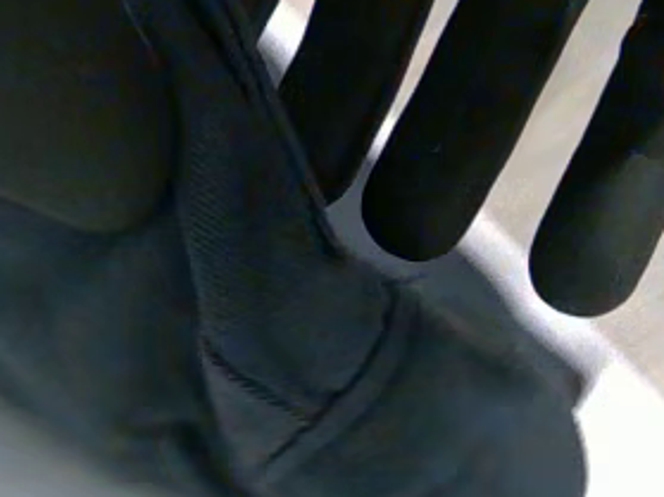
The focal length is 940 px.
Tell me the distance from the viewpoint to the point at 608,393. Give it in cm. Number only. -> 56.8
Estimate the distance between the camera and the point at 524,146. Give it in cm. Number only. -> 65.9
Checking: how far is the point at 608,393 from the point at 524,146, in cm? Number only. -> 18.5
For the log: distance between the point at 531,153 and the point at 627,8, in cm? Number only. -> 11.1
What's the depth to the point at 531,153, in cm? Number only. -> 65.8
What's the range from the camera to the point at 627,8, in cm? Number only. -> 62.6
